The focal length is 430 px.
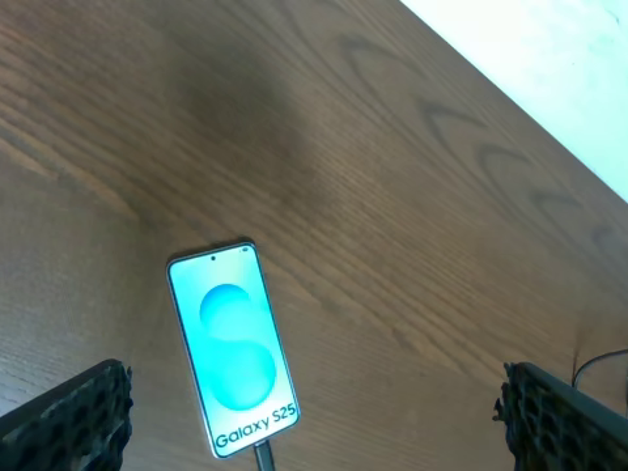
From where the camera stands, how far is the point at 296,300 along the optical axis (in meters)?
0.354

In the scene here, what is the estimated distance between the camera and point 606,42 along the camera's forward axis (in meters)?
0.442

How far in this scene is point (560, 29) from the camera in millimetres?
446

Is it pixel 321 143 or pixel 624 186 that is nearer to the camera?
pixel 321 143

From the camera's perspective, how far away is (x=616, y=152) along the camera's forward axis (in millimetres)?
571

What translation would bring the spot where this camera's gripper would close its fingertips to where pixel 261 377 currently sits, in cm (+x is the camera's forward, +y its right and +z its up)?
(22.5, -3.9, -7.3)

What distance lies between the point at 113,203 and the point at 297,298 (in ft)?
0.519

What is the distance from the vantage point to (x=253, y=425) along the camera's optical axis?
312mm

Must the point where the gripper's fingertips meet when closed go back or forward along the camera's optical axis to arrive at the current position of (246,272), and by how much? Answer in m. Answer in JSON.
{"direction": "forward", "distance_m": 0.231}

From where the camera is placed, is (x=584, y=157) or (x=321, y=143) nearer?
(x=321, y=143)

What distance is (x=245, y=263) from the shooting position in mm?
327

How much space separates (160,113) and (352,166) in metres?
0.175

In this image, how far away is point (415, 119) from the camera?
17.84 inches

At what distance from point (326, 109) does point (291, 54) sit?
0.059 m

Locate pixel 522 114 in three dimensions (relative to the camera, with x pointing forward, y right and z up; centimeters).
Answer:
(55.0, 27.2, 15.8)

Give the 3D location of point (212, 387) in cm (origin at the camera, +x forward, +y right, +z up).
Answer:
(30.3, -7.2, -10.9)

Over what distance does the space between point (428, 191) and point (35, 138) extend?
1.139 ft

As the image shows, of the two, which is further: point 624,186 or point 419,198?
point 624,186

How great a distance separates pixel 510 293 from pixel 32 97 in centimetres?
48.8

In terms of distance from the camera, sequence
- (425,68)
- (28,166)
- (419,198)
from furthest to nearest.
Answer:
(425,68)
(419,198)
(28,166)

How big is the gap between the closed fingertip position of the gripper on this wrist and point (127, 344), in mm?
234

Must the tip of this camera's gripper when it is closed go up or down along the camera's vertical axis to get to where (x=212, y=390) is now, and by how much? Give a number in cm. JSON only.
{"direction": "down", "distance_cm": 7.7}

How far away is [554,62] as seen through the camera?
48.2cm

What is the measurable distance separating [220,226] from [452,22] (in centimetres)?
36.0

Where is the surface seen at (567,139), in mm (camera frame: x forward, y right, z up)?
(577, 347, 132)

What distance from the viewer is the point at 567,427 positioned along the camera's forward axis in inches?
3.22

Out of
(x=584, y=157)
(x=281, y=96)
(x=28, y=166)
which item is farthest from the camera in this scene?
(x=584, y=157)
